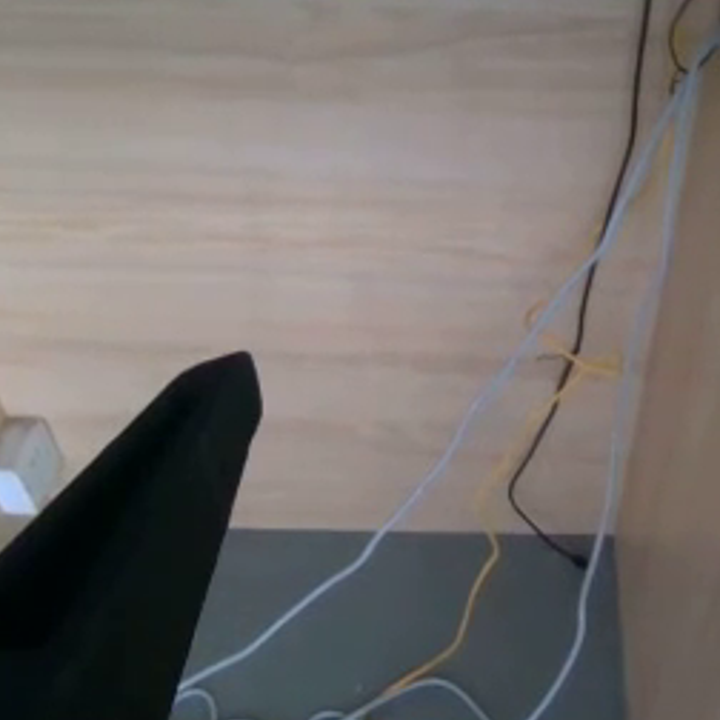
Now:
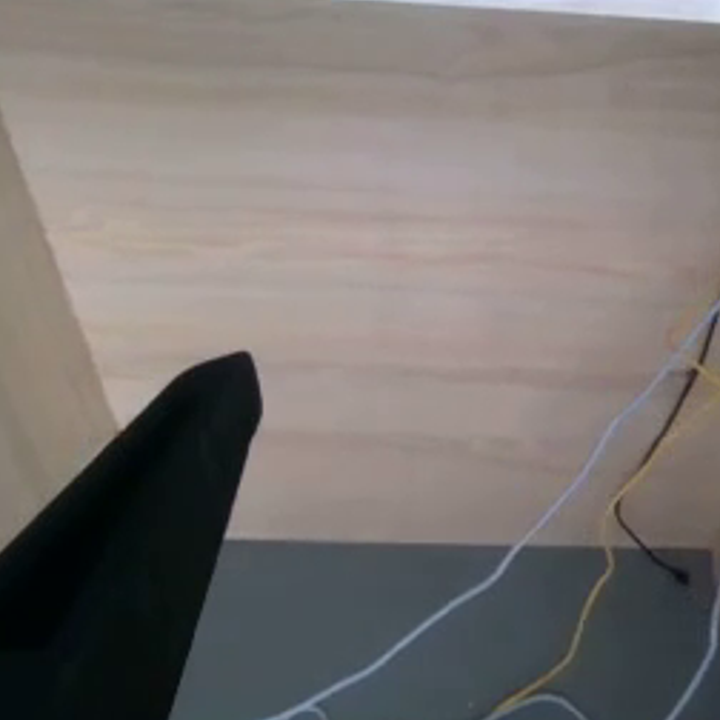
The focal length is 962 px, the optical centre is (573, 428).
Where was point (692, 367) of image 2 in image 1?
[564, 350]
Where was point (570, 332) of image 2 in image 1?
[443, 315]
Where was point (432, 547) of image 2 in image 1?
[335, 533]
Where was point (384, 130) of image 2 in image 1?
[232, 110]
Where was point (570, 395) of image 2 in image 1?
[452, 379]
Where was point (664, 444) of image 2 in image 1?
[552, 429]
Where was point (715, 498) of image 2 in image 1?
[611, 484]
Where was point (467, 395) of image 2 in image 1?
[349, 379]
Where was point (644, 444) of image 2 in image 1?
[532, 429]
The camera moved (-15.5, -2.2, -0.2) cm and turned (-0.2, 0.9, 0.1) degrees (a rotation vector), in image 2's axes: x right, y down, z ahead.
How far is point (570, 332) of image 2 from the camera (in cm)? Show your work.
Same point in image 1: (443, 315)
Lens distortion: small
With the camera's turn undone = (443, 315) rotated by (0.2, -0.9, -0.1) degrees = (427, 312)
Disparity in x = 427 - 570 = -143 px
Pixels from centre = 427 - 573 = -146 px
Depth = (focal length * move right - pixels from centre * move ahead) / disparity = (962 * (-15.5) - (-146) * (-0.2)) / (-143) = (-14911 - 29.2) / (-143) = -14940.2 / (-143) = 104.5 cm
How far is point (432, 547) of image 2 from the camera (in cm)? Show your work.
Same point in image 1: (335, 533)
Lens distortion: small
With the camera's turn undone = (335, 533) rotated by (0.2, -0.9, -0.1) degrees = (319, 530)
Disparity in x = 319 - 432 = -113 px
Pixels from centre = 319 - 573 = -254 px
Depth = (focal length * move right - pixels from centre * move ahead) / disparity = (962 * (-15.5) - (-254) * (-0.2)) / (-113) = (-14911 - 50.8) / (-113) = -14961.8 / (-113) = 132.4 cm
